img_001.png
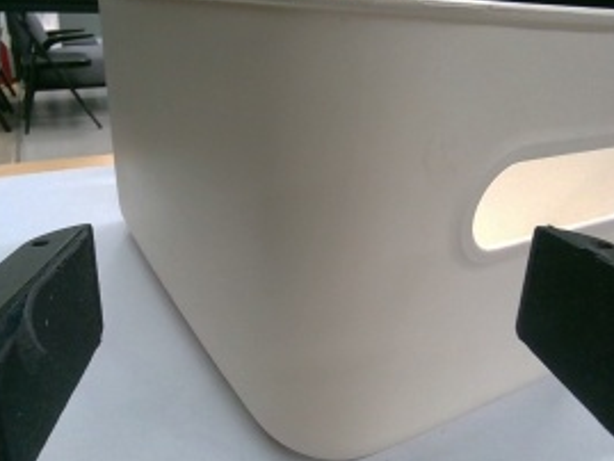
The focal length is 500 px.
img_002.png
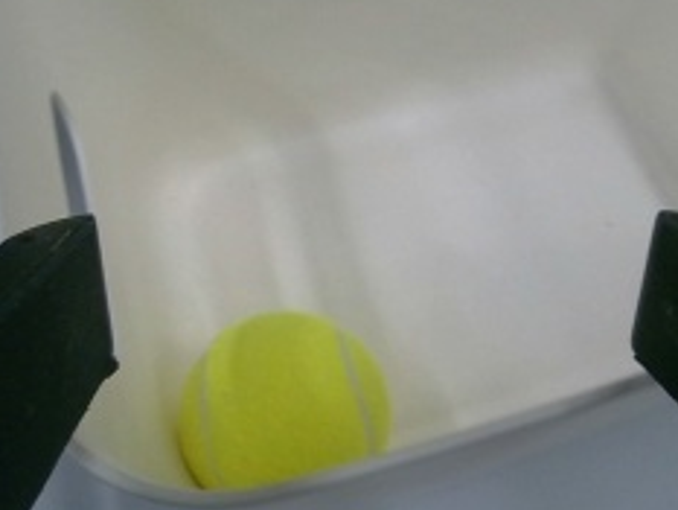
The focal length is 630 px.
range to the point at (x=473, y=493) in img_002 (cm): 23.2
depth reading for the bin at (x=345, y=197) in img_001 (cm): 12.8
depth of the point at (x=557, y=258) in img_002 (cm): 27.1
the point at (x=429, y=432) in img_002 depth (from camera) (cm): 23.8
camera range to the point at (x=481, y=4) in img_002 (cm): 27.2
